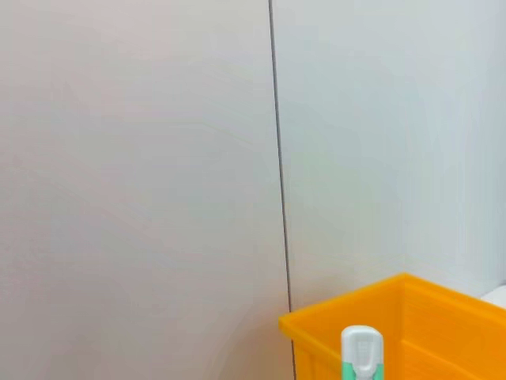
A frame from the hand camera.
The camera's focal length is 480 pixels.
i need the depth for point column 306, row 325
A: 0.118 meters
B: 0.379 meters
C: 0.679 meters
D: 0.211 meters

B: 0.379 meters

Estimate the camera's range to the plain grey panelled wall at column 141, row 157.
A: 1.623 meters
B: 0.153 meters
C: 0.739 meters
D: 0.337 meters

D: 0.337 meters

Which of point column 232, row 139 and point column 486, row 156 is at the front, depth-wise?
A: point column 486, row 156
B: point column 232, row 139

B: point column 232, row 139

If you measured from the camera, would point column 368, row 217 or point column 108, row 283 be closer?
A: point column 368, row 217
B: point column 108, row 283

B: point column 108, row 283

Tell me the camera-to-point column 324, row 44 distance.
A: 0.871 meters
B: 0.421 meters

B: 0.421 meters

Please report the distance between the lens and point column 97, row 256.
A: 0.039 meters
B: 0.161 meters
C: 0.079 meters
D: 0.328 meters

D: 0.328 meters

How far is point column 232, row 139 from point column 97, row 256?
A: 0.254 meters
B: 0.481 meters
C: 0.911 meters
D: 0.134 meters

D: 0.134 meters

